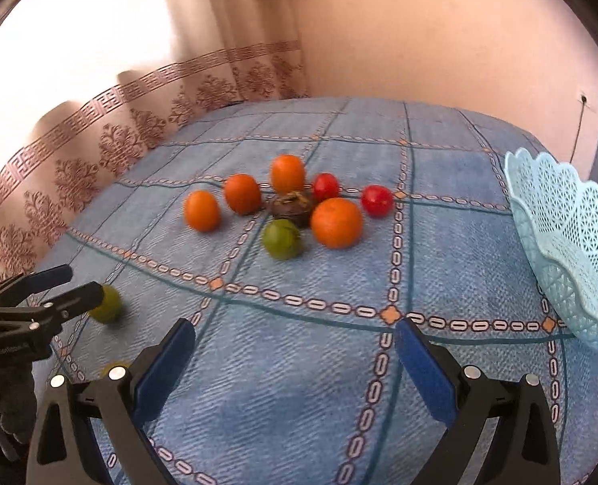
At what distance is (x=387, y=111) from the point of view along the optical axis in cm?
36.6

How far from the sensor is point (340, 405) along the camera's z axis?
0.101 meters

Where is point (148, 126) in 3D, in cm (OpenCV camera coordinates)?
(-35.0, -27.7, 45.4)

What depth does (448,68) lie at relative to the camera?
67.4 cm

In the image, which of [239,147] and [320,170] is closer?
[320,170]

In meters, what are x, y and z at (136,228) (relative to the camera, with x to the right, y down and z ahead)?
(-0.194, -0.018, 0.249)

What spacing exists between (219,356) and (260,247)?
91mm

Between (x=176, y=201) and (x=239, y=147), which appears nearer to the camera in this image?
(x=176, y=201)

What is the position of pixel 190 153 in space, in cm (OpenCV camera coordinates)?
(-18.4, -15.4, 37.6)

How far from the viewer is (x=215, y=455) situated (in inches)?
3.36

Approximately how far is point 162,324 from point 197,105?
60.7 cm

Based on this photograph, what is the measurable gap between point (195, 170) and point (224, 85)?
435 millimetres

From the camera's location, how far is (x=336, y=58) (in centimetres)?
84.4

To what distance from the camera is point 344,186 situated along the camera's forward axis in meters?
0.230

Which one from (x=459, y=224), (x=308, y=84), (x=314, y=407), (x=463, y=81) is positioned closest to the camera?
(x=314, y=407)

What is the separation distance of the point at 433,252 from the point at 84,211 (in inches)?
20.70

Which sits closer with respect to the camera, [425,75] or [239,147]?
[239,147]

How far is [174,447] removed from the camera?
8.8 centimetres

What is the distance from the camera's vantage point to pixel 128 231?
0.819 feet

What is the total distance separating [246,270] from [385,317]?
104mm

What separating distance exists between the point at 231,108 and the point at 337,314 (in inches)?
23.42

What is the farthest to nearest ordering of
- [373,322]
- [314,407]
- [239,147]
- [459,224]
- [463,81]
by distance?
[463,81] → [239,147] → [459,224] → [373,322] → [314,407]

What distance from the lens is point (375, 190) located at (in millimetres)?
183
